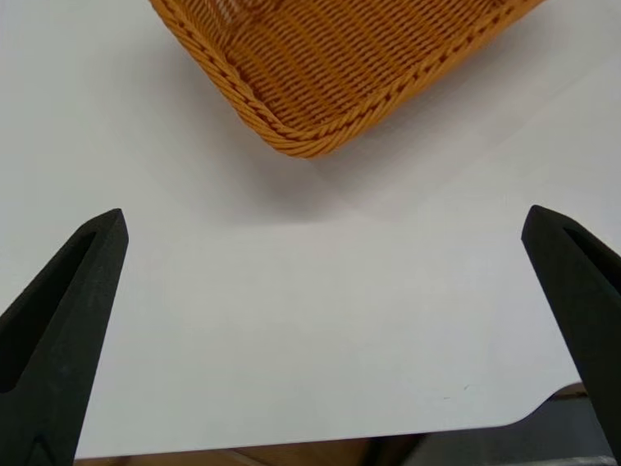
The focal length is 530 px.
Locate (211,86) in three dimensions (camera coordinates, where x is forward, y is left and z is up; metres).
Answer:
(0.441, 0.083, 0.122)

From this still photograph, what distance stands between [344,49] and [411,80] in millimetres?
114

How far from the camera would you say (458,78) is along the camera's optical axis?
1.482 feet

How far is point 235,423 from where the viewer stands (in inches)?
14.39

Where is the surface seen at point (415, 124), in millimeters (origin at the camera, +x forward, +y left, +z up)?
(438, -85, 89)

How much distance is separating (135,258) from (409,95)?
0.23 metres

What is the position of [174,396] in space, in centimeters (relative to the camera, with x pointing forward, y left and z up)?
(36.9, 9.7, -11.6)

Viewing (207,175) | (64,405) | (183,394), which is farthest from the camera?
(207,175)

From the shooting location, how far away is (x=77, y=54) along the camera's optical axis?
0.45 m

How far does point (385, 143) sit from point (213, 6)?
172mm

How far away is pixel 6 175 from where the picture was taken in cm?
41.2

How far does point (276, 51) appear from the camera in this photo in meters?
0.44

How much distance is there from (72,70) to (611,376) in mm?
461

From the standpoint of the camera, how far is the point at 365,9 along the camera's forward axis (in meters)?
0.45

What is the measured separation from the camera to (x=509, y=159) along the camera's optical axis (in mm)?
431

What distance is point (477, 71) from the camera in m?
0.45

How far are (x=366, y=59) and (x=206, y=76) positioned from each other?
13.4 centimetres

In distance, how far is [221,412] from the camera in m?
0.37

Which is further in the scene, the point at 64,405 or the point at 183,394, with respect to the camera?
the point at 183,394

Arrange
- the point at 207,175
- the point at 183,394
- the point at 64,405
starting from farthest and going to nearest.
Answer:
the point at 207,175, the point at 183,394, the point at 64,405

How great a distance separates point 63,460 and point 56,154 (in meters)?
0.39

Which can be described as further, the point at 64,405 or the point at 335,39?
the point at 335,39
